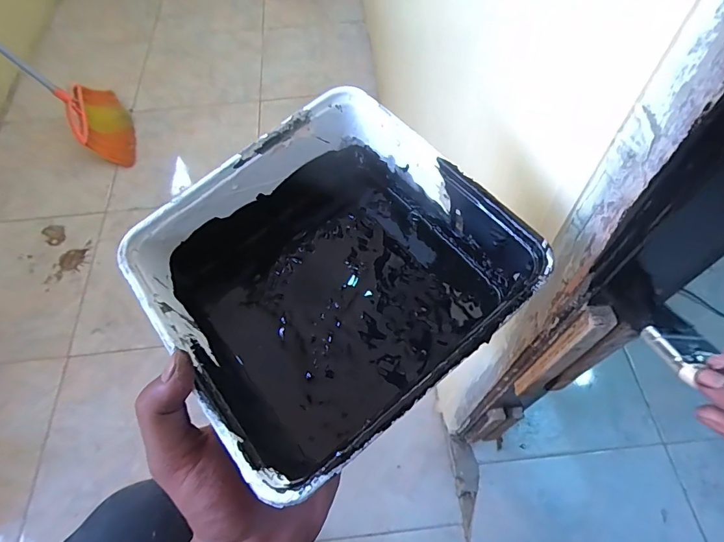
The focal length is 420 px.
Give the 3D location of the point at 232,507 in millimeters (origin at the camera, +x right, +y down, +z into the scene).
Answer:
(-68, 125, 224)

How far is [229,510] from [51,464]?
81.6 cm

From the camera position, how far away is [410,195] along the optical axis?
0.326 m

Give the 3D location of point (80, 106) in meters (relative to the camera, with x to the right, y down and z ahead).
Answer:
(-0.740, -0.435, 1.126)

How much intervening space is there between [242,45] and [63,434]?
3.924 feet

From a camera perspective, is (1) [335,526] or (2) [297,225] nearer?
(2) [297,225]

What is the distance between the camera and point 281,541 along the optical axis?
0.239 meters

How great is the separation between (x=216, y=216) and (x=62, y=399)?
81.9 centimetres

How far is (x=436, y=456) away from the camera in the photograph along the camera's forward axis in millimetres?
789

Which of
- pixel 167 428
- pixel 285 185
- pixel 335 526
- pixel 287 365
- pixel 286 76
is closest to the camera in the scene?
pixel 167 428

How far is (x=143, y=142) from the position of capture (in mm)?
1205

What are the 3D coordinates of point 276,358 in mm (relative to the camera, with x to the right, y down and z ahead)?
(-57, 59, 287)

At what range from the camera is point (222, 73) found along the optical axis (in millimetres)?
1342

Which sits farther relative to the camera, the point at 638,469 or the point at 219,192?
the point at 638,469

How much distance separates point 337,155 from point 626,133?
200 millimetres

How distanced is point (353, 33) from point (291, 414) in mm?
1444

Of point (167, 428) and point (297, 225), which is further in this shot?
point (297, 225)

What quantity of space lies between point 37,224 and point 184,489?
112.0cm

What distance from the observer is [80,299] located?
1.002m

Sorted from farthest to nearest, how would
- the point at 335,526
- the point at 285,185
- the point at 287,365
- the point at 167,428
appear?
the point at 335,526 > the point at 285,185 > the point at 287,365 > the point at 167,428

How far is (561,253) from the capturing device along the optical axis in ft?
1.029

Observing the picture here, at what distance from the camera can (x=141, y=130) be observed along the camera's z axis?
3.895ft

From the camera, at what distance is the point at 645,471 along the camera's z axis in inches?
29.47
